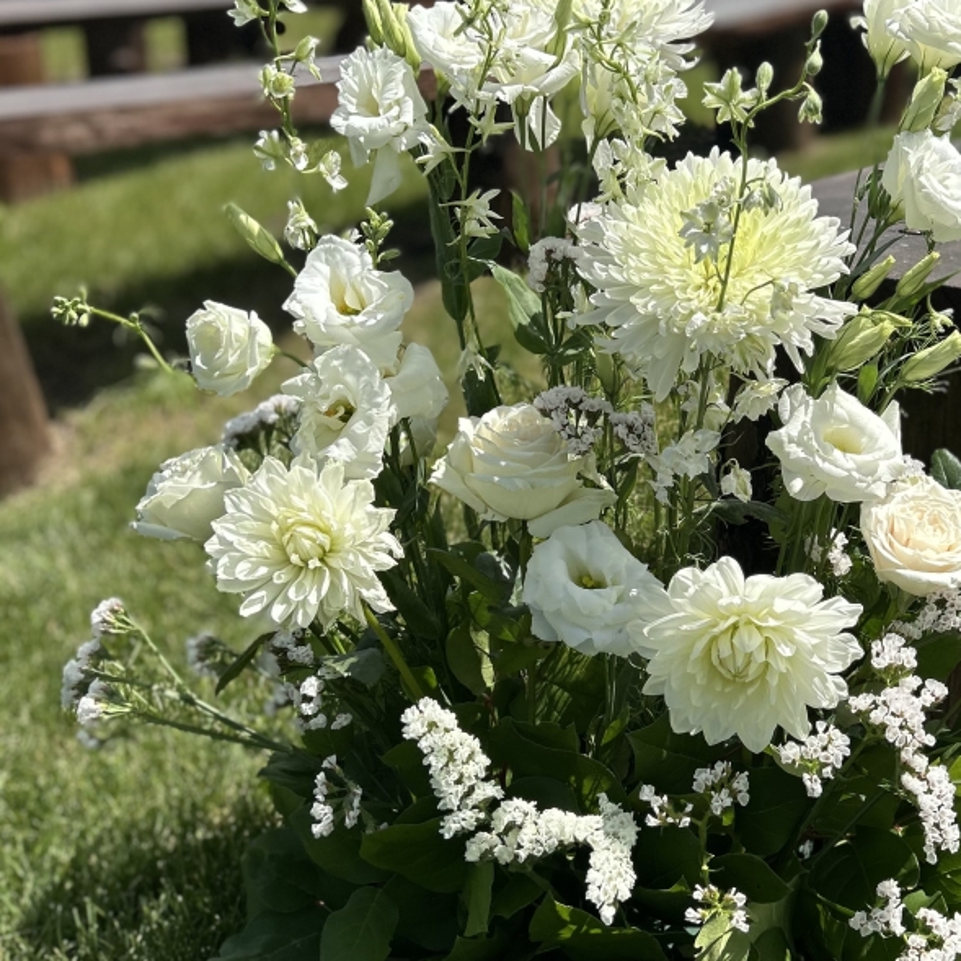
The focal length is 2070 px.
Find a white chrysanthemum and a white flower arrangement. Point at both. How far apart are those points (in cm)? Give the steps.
White chrysanthemum: at (689, 284), depth ~ 116.1 cm
White flower arrangement: at (602, 562), depth ~ 123.7 cm
Gap across the image ~ 16.7 cm
Depth gap = 123.7 - 116.1 = 7.6 cm
Distance = sqrt(gap across the image**2 + depth gap**2) = sqrt(16.7**2 + 7.6**2) = 18.3 cm
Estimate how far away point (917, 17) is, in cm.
123.1
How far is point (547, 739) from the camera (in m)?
1.324
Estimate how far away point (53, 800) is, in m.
1.767
